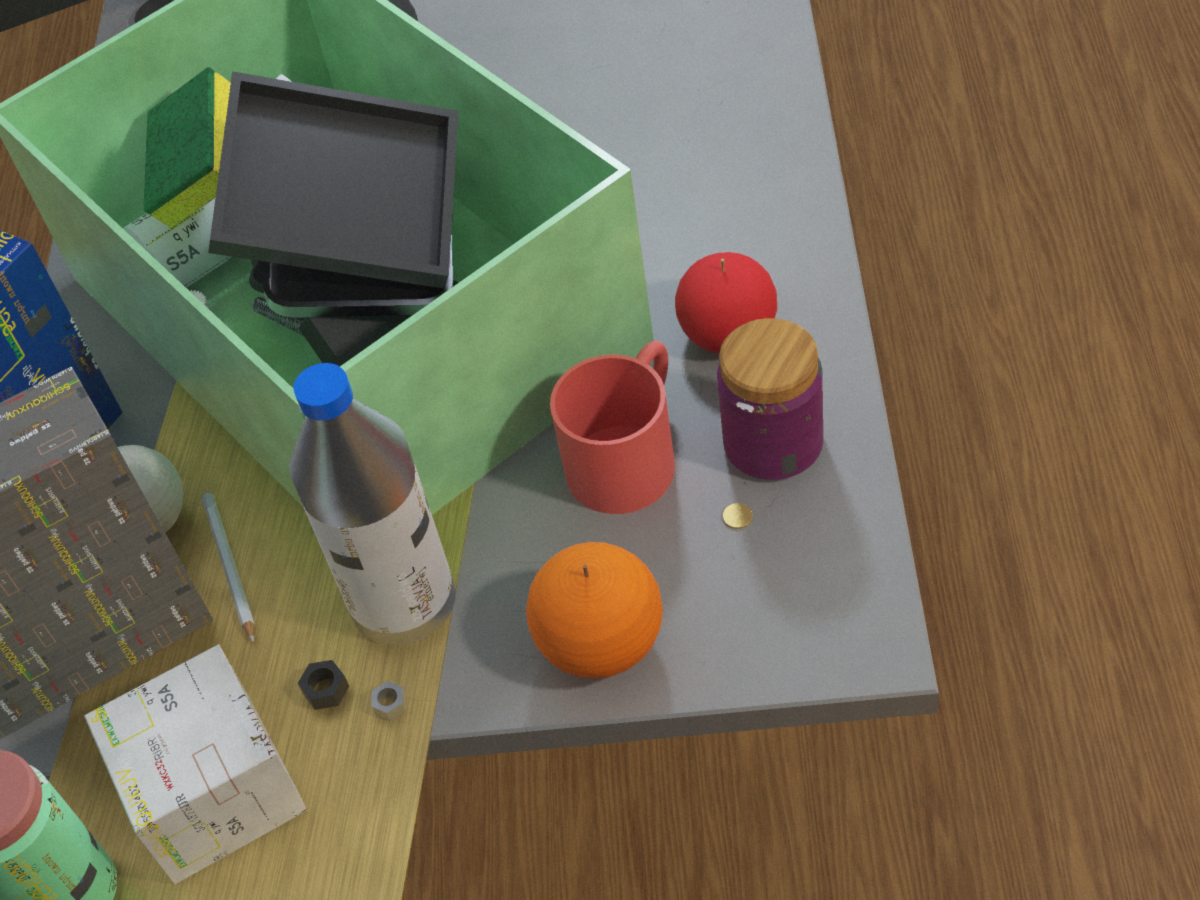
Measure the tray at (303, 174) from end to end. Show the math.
True size ≈ 14.9 cm
Edge pixels: (220, 162), (452, 196)
Size in the image = √((452 - 220)² + (196 - 162)²) = 234 px
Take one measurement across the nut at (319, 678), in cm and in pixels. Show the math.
True size ≈ 3.2 cm
Edge pixels: (308, 664), (338, 704)
Size in the image = √((338 - 308)² + (704 - 664)²) = 50 px
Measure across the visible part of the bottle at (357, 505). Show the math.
True size ≈ 6.7 cm
Edge pixels: (310, 522), (420, 484)
Size in the image = √((420 - 310)² + (522 - 484)²) = 116 px
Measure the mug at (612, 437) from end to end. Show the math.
True size ≈ 10.3 cm
Edge pixels: (607, 355), (617, 513)
Size in the image = √((617 - 607)² + (513 - 355)²) = 158 px
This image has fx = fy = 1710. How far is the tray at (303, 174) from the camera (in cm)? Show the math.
Depth = focal length × true size / size in the image = 1710 × 14.9 / 234 = 108.9 cm
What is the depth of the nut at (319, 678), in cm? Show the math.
Depth = focal length × true size / size in the image = 1710 × 3.2 / 50 = 109.4 cm
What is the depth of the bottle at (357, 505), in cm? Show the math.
Depth = focal length × true size / size in the image = 1710 × 6.7 / 116 = 98.8 cm
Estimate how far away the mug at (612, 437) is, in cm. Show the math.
Depth = focal length × true size / size in the image = 1710 × 10.3 / 158 = 111.5 cm
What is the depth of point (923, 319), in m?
2.167
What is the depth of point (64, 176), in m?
1.130
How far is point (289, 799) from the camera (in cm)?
99.7
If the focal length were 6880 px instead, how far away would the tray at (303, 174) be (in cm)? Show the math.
Depth = focal length × true size / size in the image = 6880 × 14.9 / 234 = 438.1 cm
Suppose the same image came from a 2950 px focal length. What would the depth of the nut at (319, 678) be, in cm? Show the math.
Depth = focal length × true size / size in the image = 2950 × 3.2 / 50 = 188.8 cm
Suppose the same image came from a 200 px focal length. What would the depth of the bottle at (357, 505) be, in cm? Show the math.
Depth = focal length × true size / size in the image = 200 × 6.7 / 116 = 11.6 cm
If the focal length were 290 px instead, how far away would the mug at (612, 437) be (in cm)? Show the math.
Depth = focal length × true size / size in the image = 290 × 10.3 / 158 = 18.9 cm
